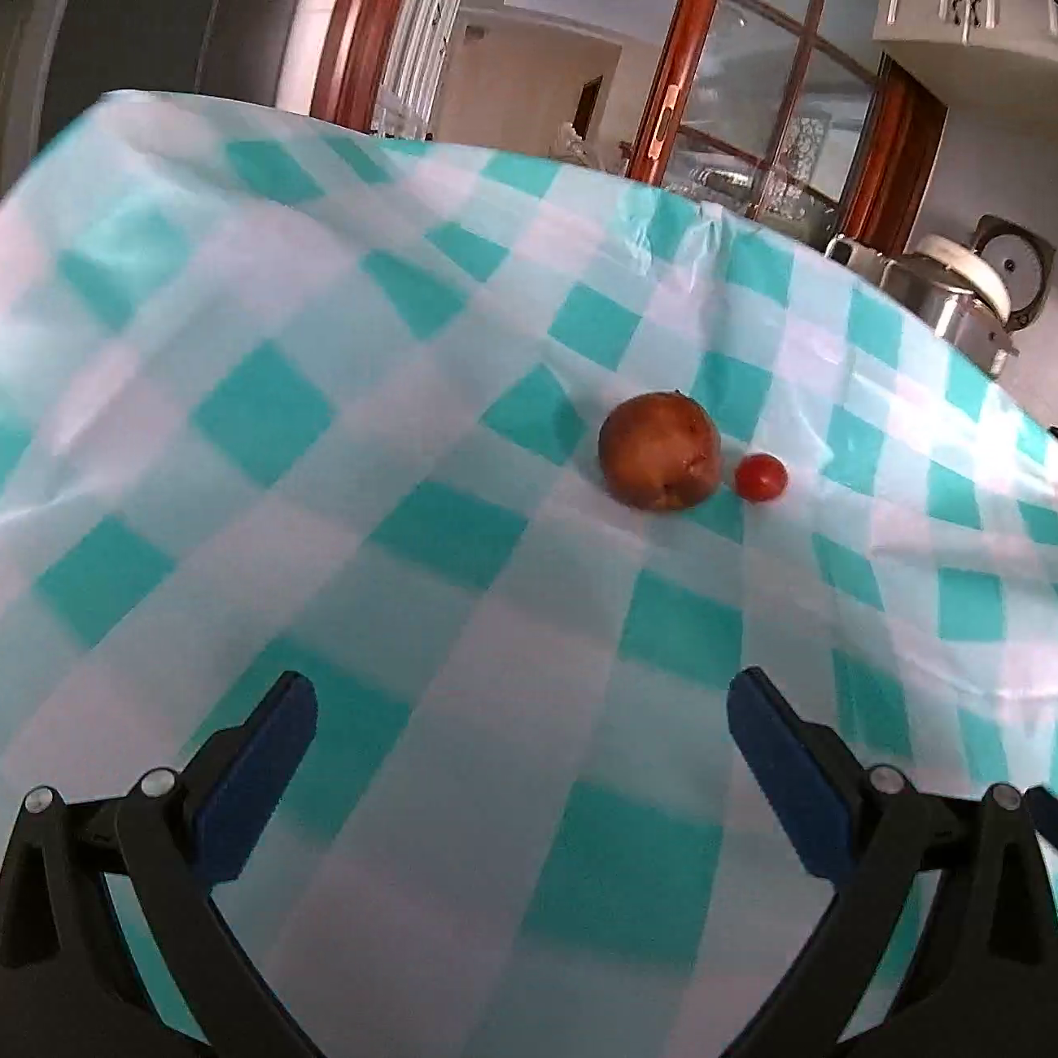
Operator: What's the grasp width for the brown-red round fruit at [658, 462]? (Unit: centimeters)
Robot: I'd put it at 6.4 centimeters.
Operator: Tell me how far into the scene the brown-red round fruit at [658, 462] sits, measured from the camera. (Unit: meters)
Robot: Around 0.237 meters.
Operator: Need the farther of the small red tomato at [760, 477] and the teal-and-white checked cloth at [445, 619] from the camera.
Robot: Probably the small red tomato.
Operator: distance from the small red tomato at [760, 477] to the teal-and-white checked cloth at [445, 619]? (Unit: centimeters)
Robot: About 22.6 centimeters, straight-line.
